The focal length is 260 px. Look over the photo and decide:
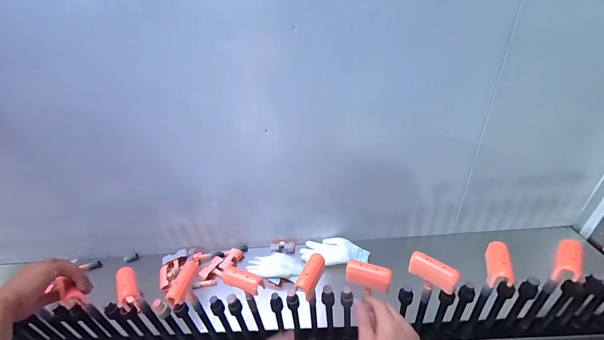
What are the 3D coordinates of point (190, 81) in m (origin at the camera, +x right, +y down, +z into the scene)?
(-0.528, -0.417, 1.218)

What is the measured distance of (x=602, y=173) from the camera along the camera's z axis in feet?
2.27

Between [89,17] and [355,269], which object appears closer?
[355,269]

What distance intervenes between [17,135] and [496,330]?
1310 mm

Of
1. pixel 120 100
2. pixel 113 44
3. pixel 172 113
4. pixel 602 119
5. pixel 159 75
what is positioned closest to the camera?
pixel 602 119

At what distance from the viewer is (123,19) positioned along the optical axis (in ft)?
2.72

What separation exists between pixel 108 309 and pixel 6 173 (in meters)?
0.68

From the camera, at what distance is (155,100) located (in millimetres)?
1092

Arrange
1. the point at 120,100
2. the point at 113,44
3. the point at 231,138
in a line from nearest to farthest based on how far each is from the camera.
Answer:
the point at 113,44 → the point at 120,100 → the point at 231,138

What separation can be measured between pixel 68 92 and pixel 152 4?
1.324ft

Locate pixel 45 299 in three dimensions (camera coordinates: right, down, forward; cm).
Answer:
(-45.0, 22.7, 45.1)

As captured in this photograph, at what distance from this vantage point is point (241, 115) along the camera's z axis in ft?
4.86

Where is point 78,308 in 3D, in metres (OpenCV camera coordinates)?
(-0.466, 0.288, 0.538)

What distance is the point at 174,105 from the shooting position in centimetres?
117.5

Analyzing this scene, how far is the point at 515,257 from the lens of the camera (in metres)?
0.86

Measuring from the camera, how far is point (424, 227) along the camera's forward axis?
0.82 m

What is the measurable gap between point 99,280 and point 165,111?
0.70m

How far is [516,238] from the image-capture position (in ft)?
2.81

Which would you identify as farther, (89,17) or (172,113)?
(172,113)

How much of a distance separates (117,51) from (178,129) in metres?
0.43

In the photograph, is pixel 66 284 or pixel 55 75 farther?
pixel 55 75

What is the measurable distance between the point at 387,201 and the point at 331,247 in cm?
25.8

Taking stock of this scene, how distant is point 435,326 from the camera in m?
0.55
